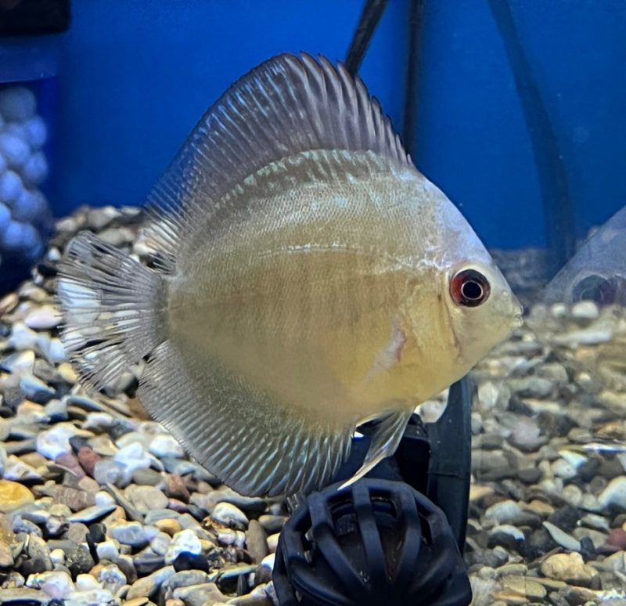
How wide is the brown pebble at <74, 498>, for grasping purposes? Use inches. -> 0.3 in
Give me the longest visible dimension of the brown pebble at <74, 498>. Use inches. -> 0.5 in
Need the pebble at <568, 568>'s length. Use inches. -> 0.6 in
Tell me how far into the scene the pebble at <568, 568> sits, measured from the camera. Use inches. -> 13.0 in
